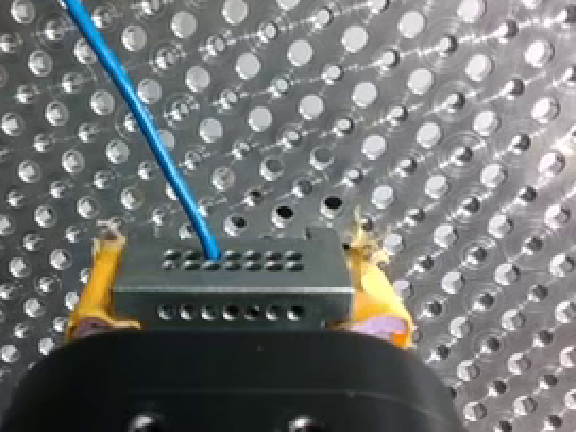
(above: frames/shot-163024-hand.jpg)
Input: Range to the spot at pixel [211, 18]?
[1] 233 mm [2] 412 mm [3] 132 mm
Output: 1
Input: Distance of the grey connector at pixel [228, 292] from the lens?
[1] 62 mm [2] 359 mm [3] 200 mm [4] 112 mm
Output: 4
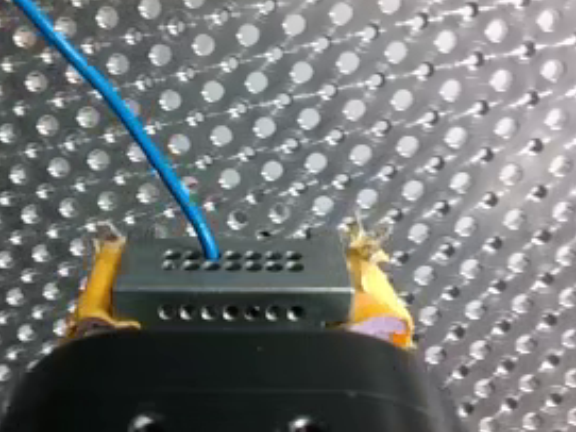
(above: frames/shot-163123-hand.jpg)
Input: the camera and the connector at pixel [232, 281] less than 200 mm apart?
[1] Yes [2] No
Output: 1
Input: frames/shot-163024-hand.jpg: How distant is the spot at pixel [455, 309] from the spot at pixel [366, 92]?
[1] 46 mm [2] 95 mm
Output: 2
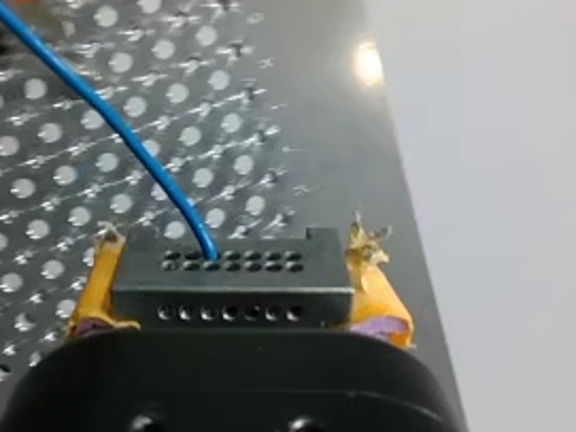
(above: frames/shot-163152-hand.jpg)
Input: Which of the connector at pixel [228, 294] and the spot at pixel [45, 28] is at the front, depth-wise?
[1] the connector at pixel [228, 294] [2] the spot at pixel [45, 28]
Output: 1
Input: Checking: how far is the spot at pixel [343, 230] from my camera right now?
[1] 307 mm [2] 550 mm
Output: 1
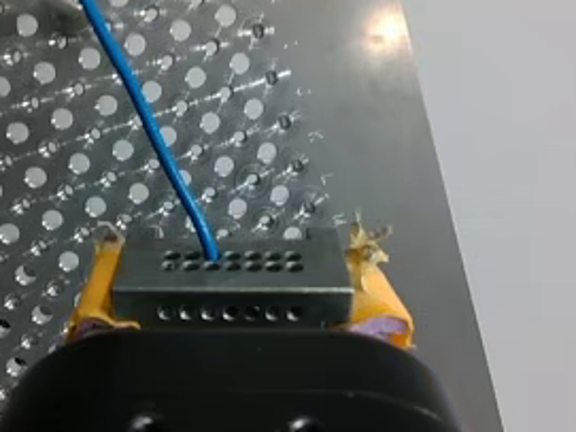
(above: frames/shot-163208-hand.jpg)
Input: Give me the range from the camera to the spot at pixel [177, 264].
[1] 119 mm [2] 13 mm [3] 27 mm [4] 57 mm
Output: 1
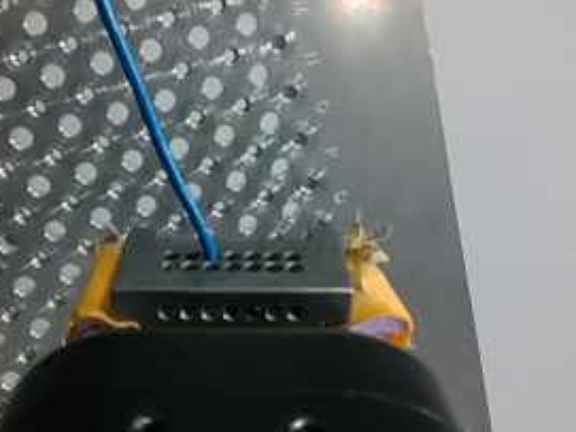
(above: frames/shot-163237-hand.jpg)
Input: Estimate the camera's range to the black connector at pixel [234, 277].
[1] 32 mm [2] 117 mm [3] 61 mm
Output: 2
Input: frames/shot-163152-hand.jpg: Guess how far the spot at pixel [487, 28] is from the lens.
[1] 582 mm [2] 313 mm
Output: 2
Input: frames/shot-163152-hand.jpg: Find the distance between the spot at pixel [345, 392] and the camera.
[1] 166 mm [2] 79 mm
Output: 2
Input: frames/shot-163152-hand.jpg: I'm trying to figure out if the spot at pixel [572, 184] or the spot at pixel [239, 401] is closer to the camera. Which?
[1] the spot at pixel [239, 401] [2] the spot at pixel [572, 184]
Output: 1
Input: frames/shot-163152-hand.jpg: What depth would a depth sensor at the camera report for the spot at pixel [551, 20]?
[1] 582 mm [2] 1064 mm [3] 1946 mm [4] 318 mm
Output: 4
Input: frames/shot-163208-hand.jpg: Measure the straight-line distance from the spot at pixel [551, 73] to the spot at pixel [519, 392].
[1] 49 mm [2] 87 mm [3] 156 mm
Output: 3
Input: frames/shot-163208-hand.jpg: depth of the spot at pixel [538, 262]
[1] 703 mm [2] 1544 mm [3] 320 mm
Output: 3
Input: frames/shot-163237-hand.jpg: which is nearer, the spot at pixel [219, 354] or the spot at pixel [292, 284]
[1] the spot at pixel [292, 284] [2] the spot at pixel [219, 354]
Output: 2
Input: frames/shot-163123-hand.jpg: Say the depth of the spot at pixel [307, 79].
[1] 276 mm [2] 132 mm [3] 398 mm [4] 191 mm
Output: 1
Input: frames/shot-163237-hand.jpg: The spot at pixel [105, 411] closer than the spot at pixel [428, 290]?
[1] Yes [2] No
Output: 1
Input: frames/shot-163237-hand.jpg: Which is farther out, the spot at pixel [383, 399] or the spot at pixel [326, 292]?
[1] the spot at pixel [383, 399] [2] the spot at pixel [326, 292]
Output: 2
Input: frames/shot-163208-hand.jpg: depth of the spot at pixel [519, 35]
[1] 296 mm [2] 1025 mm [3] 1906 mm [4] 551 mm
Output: 1
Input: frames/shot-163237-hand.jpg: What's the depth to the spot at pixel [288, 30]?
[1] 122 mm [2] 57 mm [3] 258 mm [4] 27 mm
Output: 3
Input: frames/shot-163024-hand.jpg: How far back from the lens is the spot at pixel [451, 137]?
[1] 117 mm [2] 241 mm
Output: 2
